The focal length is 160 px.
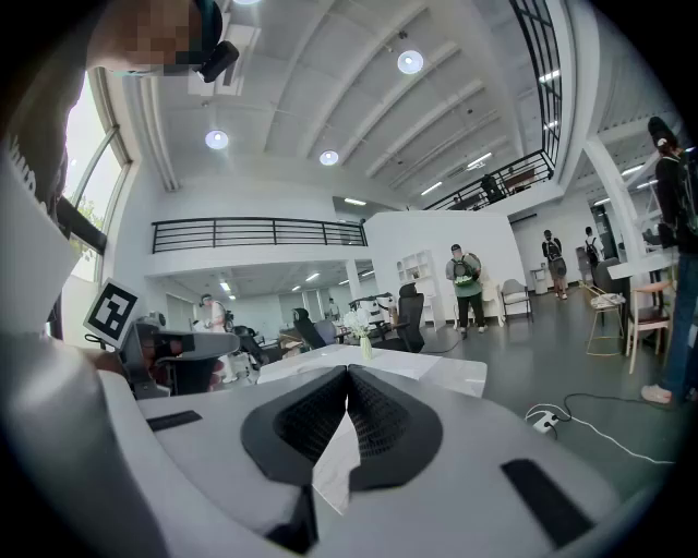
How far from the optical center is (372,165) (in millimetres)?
5554

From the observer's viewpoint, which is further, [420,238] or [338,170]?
[338,170]

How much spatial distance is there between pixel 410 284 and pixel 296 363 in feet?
4.995

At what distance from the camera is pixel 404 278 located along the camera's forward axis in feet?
14.293

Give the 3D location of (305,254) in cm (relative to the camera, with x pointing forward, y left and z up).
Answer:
(407.1, 111.3, 69.5)

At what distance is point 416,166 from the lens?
555.1cm

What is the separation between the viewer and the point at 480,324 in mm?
2580

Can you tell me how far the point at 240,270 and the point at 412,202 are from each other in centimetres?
816.0

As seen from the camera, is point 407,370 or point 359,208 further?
point 359,208

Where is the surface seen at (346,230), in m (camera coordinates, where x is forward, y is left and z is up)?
(5.089, 0.109, 1.633)

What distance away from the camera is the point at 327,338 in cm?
262.6

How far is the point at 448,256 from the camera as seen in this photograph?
3403 millimetres

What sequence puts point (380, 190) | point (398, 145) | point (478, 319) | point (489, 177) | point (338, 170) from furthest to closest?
1. point (380, 190)
2. point (338, 170)
3. point (398, 145)
4. point (489, 177)
5. point (478, 319)

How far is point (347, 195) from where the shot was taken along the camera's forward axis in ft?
17.841

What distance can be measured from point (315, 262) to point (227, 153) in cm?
410.3

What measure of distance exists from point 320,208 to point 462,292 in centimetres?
436.8

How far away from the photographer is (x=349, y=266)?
479.6 cm

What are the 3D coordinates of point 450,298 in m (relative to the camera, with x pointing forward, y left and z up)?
(3.446, -2.339, -0.377)

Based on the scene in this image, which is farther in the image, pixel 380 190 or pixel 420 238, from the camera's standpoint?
pixel 380 190

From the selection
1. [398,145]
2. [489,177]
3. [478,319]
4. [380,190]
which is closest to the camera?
[478,319]

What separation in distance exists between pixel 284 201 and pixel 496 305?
5.666m

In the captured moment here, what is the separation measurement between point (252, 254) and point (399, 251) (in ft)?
12.201

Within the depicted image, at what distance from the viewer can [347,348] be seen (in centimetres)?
114.2
